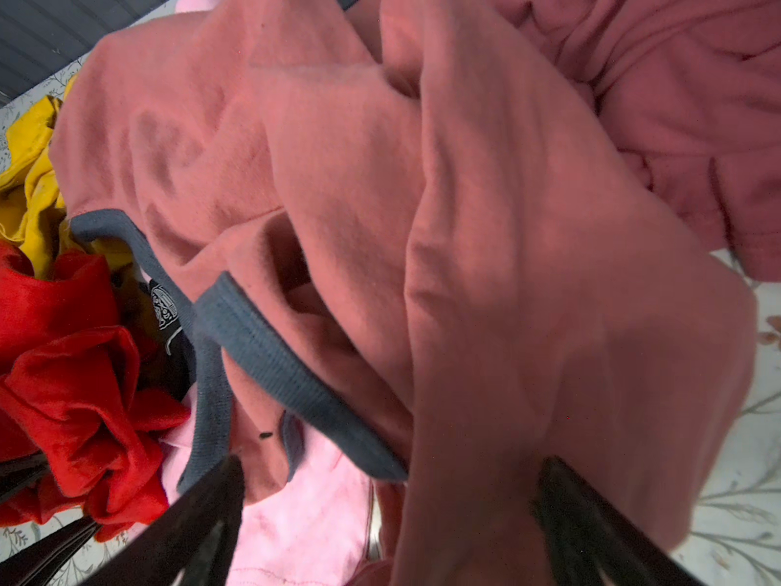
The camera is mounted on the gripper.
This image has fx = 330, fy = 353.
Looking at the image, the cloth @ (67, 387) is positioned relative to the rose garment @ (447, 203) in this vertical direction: down.
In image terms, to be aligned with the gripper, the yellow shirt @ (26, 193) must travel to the right.
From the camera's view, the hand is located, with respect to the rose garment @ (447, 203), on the left.
